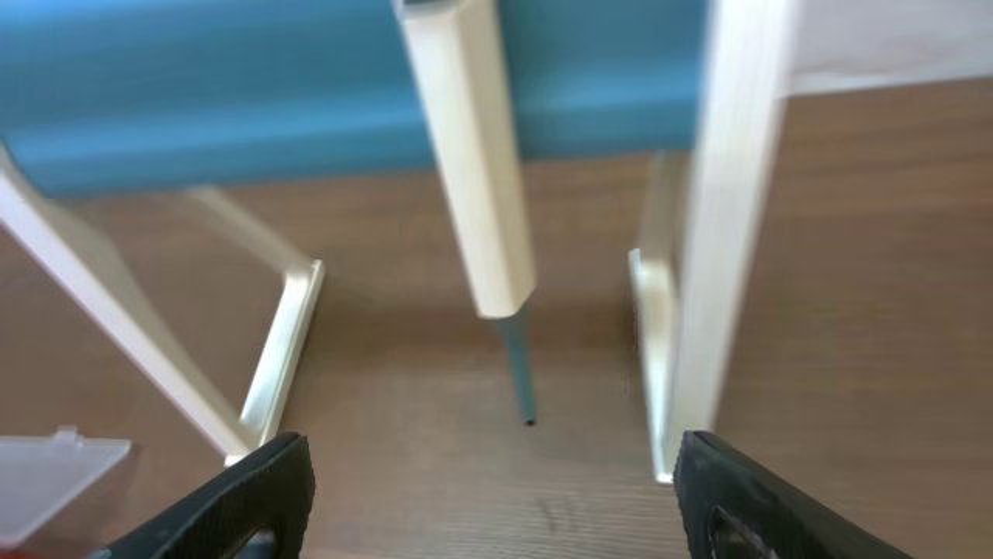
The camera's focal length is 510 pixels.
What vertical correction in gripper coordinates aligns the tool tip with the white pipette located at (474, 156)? up by 1.4 inches
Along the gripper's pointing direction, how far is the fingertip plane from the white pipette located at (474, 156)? about 3.2 inches
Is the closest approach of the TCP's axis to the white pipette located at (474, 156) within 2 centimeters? no
